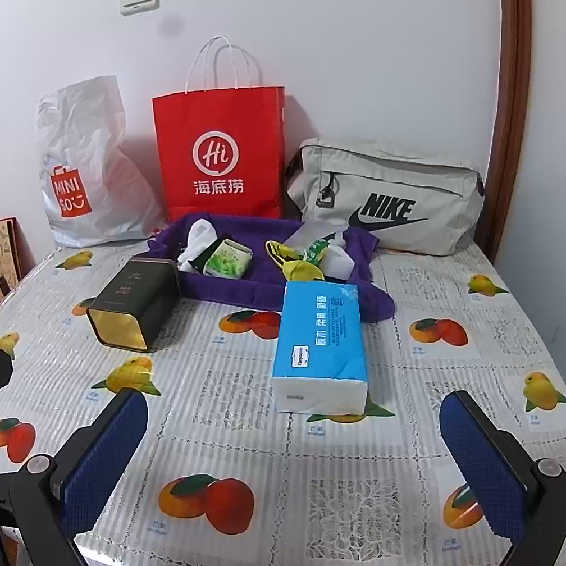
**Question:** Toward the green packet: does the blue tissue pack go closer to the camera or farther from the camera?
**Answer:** farther

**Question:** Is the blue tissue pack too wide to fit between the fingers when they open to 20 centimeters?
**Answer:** no

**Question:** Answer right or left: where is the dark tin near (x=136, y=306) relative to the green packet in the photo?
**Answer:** left

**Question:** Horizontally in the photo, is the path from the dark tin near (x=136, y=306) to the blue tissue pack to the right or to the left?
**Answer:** right

